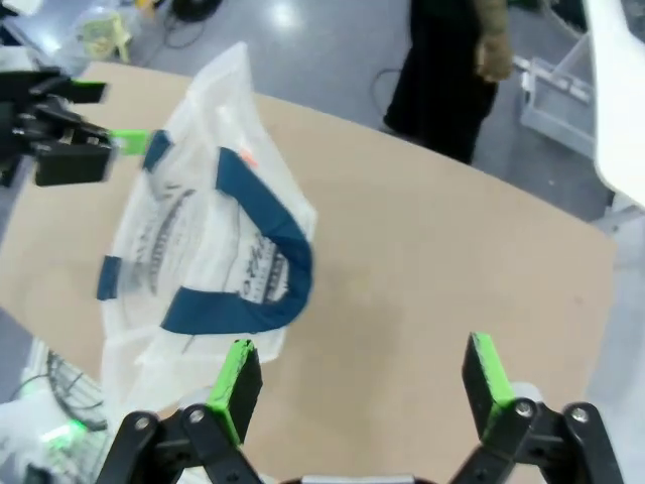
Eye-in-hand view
### Estimate depth: the surface at (179, 444). Give it in metres.
~0.081 m

### Looking at this photo, what's the depth of the surface at (480, 464)? Give it in metres.
~0.063 m

### Tell me how far it is between the surface at (546, 386) and the surface at (476, 351). Give it in metres.
~0.454 m

### Depth comparison between the surface at (501, 341) and the surface at (531, 406): which is farther?
The surface at (501, 341)

### At what distance from the camera does the surface at (145, 452) appear? Give it in metres.
~0.074 m

